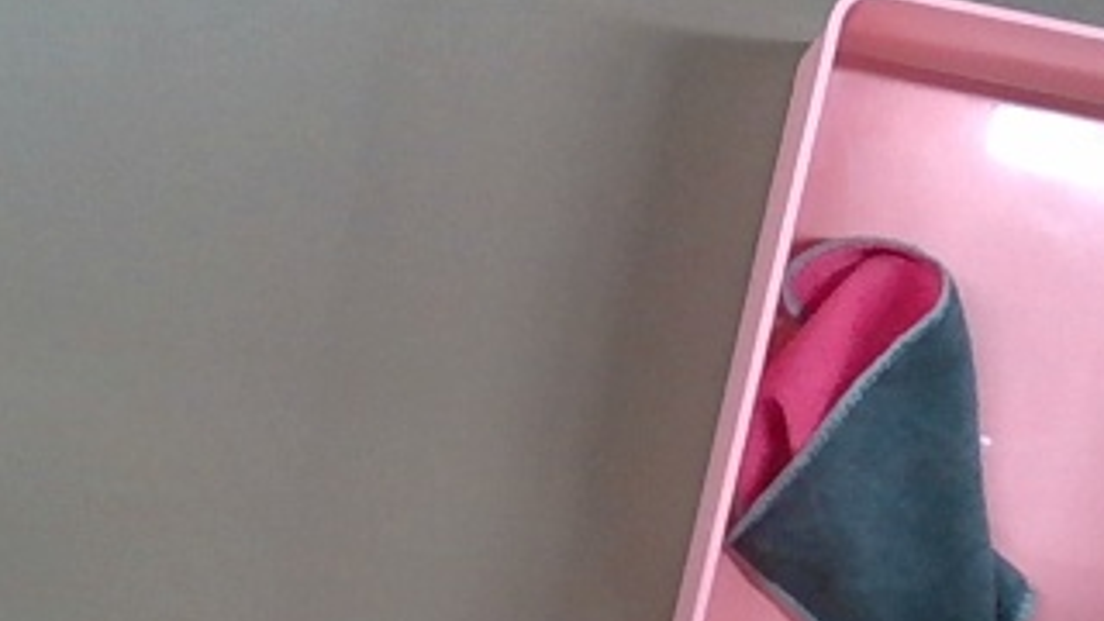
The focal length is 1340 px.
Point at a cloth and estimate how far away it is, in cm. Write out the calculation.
Location: (860, 512)
Opposite edges: (755, 575), (986, 518)
Span in the image = sqrt((986 - 755)^2 + (575 - 518)^2) = 238 px
Physical span: about 9.9 cm
Depth = focal length * physical span / span in the image = 1340 * 9.9 / 238 = 55.7 cm
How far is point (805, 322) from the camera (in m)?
0.57
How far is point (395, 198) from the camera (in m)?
0.57
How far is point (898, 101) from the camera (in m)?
0.55
